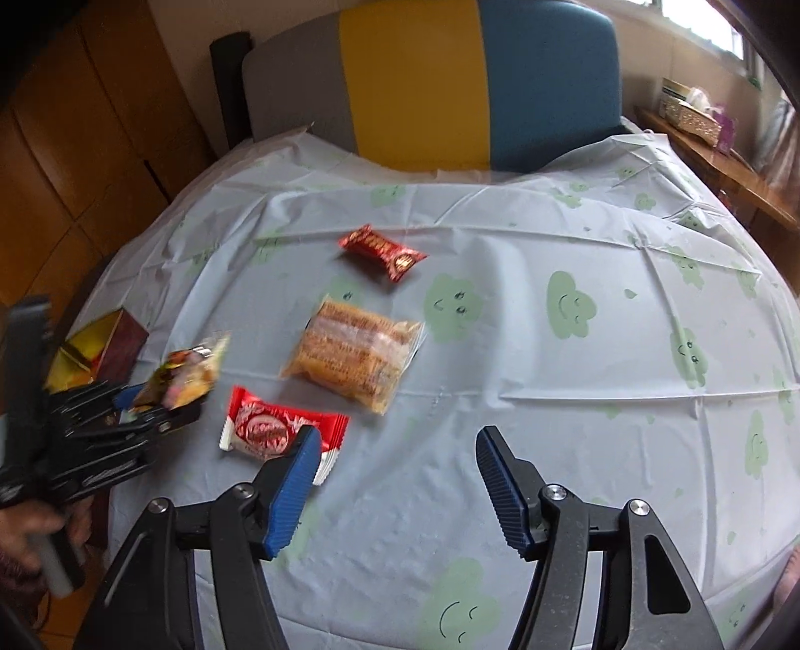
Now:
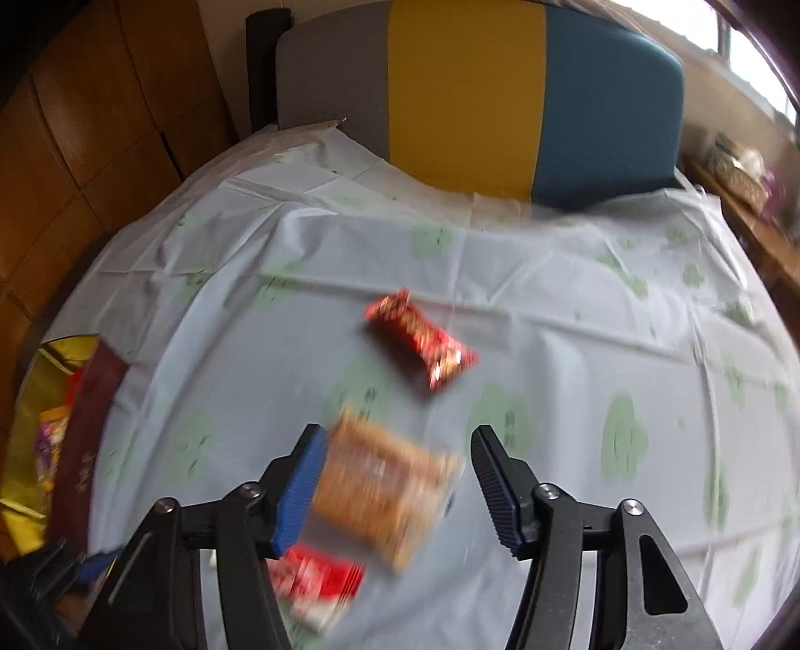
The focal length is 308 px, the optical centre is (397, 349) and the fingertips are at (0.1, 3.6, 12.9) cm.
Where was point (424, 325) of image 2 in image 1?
[383, 241]
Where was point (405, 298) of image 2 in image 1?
[368, 228]
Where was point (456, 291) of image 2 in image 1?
[409, 221]
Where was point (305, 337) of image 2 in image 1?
[295, 271]
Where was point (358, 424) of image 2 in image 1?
[337, 304]
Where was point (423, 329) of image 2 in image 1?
[383, 243]
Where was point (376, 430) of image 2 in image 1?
[349, 307]
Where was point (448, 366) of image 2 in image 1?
[404, 264]
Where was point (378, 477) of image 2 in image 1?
[353, 337]
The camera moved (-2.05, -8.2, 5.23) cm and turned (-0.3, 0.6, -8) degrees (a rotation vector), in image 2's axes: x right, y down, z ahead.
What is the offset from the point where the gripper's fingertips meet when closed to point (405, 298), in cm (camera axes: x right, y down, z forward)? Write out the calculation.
In image 1: (368, 228)
Lens distortion: too large to triangulate
Estimated depth: about 22.5 cm
Right of the camera = (x - centre x) * depth / focal length = (405 - 397) * 22.5 / 308 = 0.6 cm
Down from the camera = (y - centre y) * depth / focal length = (298 - 349) * 22.5 / 308 = -3.7 cm
Offset = (right, down, depth) - fingertips = (0.6, -3.7, 22.5) - (0.1, 3.6, 12.9) = (0.5, -7.3, 9.6) cm
Would closing now pinch that exact spot? no
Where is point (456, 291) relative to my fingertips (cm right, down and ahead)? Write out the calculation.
In image 1: (409, 221)
Lens distortion: too large to triangulate
Estimated depth: about 24.2 cm
Right of the camera: about 4.7 cm
Down from the camera: about -4.7 cm
Offset = (right, down, depth) - fingertips = (4.7, -4.7, 24.2) - (0.1, 3.6, 12.9) = (4.6, -8.3, 11.3) cm
Would closing now pinch that exact spot? no
